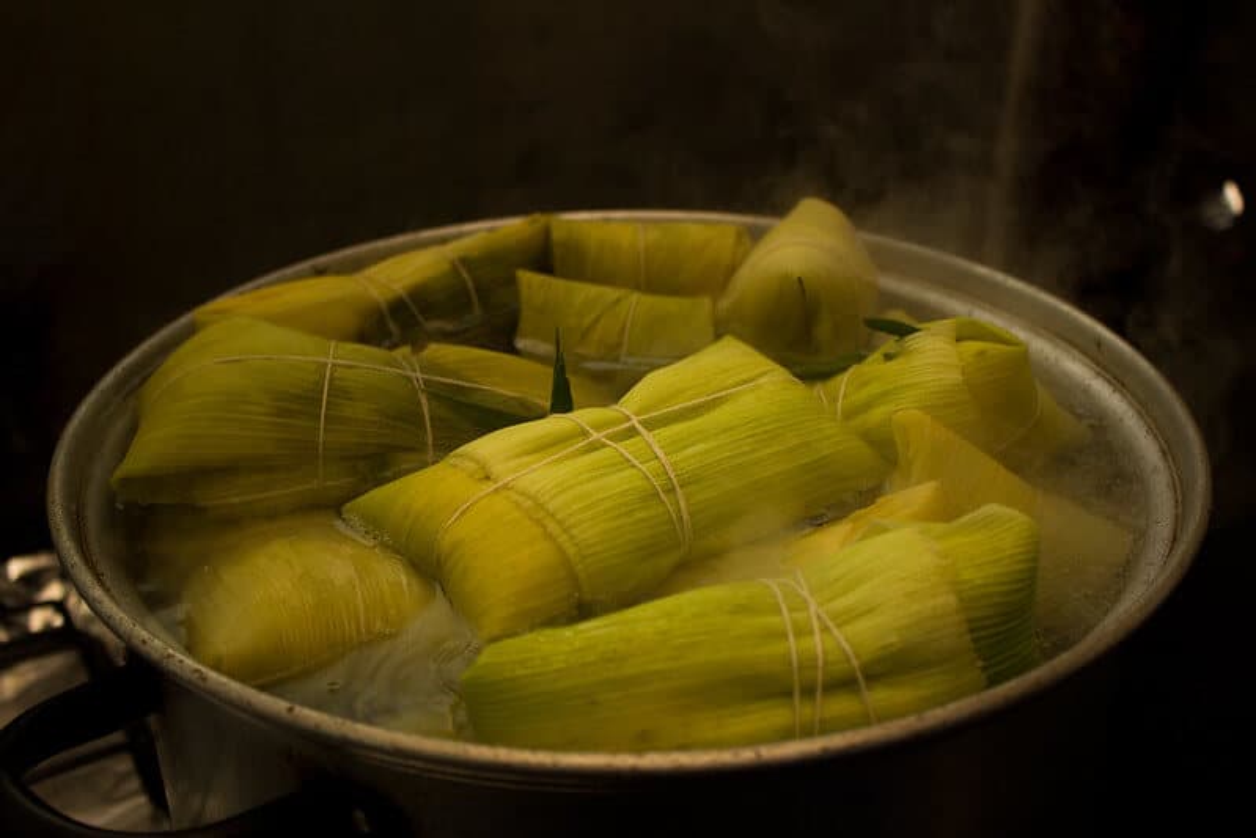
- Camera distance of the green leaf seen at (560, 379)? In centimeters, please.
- 56.0 cm.
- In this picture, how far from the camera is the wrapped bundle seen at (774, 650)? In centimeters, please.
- 44.5 cm.
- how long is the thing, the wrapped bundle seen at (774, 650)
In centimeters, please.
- 16.6 cm.
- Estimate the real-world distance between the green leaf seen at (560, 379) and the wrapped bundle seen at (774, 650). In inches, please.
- 6.1 in.
